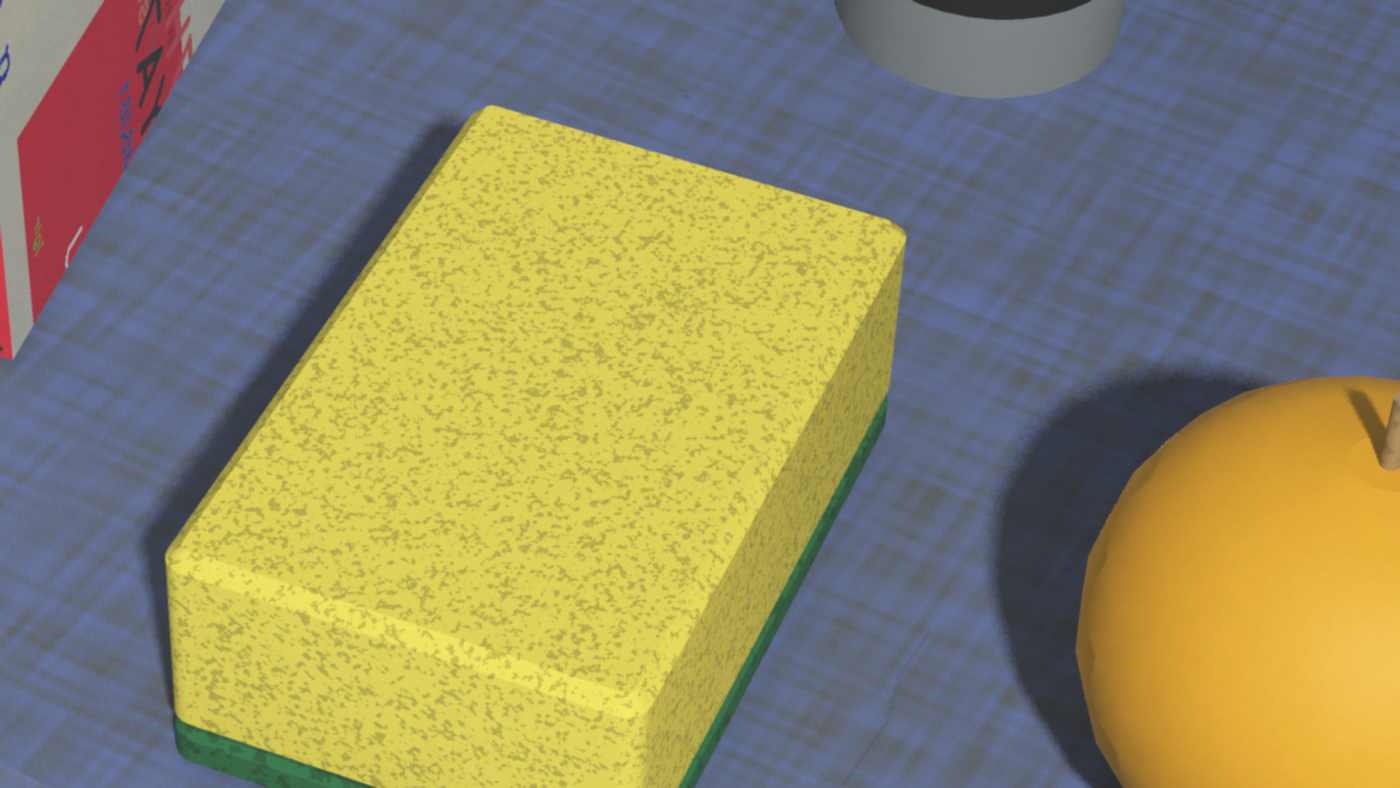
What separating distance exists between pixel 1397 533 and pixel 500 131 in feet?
0.46

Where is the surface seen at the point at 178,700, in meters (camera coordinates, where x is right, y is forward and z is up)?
(-0.064, 0.483, -0.037)

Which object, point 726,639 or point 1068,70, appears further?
point 1068,70

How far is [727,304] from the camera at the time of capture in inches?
19.81

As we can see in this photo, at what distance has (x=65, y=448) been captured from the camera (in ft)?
1.74

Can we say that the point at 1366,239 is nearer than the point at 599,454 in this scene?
No

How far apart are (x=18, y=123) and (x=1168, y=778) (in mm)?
178

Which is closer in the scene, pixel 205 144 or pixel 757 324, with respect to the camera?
pixel 757 324

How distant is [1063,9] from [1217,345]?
6.1 centimetres

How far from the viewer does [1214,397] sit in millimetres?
549

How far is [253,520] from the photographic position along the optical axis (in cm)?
47.1

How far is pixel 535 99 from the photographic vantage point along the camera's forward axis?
589 millimetres

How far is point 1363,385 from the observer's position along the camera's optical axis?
46.9 cm

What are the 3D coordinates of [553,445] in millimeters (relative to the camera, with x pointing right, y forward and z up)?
(-18, 483, -6)

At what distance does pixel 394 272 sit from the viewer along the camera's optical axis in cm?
50.4

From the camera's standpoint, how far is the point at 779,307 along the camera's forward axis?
1.651 ft

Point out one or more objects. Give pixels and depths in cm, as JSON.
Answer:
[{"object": "sponge", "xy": [537, 477], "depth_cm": 47.9}]

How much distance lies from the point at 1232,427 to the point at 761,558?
2.46 inches
